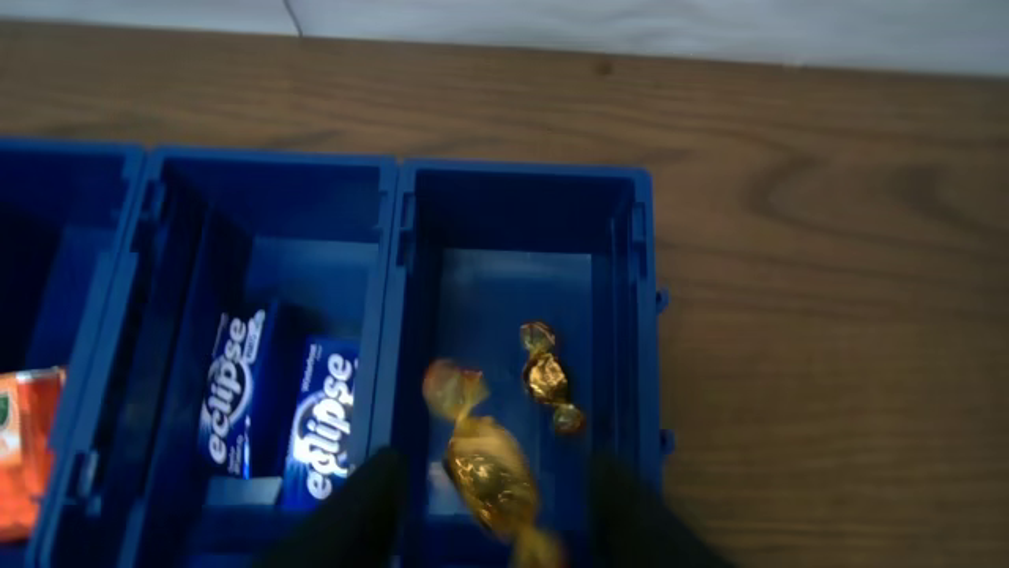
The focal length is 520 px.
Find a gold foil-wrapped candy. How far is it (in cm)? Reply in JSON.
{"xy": [544, 377], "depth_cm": 25.0}
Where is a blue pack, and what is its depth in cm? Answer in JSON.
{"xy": [317, 467], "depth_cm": 22.3}
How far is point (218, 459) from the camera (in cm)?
22.5
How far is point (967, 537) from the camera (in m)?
0.253
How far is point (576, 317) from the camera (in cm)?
27.2
